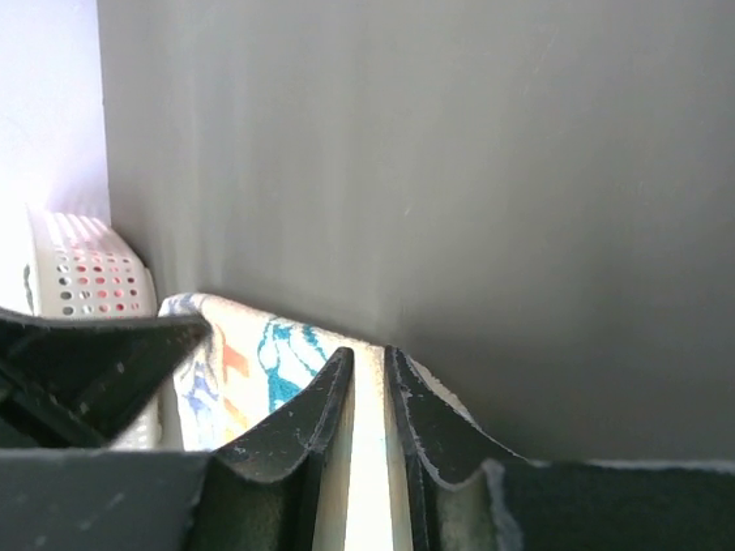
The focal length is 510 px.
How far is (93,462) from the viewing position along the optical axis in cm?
3.2

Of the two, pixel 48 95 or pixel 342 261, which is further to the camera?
pixel 48 95

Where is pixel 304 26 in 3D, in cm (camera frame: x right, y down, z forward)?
(-2.2, -8.9, 18.2)

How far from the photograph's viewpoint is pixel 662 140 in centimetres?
8.1

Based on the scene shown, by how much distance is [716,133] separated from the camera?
0.074 metres

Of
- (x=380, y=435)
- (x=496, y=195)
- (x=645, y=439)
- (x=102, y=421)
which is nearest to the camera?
(x=645, y=439)

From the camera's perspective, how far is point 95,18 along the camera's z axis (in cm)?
63.8

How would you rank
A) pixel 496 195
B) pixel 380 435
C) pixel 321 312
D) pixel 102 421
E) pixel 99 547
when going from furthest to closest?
1. pixel 102 421
2. pixel 321 312
3. pixel 380 435
4. pixel 496 195
5. pixel 99 547

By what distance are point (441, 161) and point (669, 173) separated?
0.184 ft

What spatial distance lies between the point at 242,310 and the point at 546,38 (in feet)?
0.630

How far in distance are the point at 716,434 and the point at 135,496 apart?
8.3 cm

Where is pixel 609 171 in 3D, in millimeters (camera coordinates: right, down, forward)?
(44, -19, 89)

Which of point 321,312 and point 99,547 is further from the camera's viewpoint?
point 321,312

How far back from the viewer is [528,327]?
0.345 ft

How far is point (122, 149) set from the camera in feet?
1.762

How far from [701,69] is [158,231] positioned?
396 mm

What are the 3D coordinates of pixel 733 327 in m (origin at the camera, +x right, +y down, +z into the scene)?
(0.056, 0.008, 0.073)

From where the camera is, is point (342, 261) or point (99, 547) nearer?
point (99, 547)

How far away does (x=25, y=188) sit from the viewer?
630 mm

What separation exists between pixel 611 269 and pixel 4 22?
74.4 cm

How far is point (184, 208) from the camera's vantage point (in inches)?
13.12

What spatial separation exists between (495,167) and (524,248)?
0.020m

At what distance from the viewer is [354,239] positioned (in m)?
0.163
